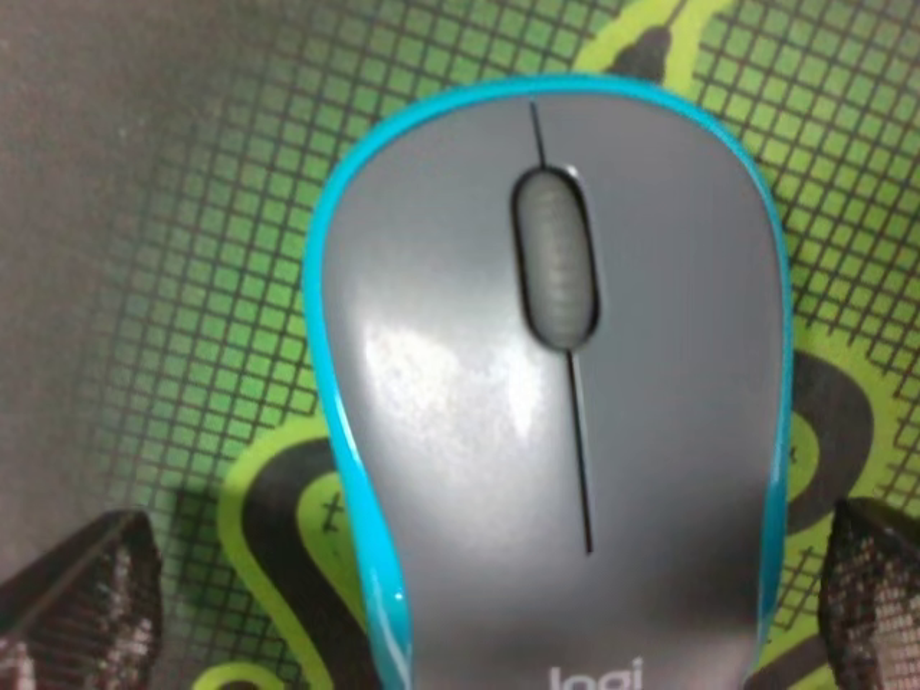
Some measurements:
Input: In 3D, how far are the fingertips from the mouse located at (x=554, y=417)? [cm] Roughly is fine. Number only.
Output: 3
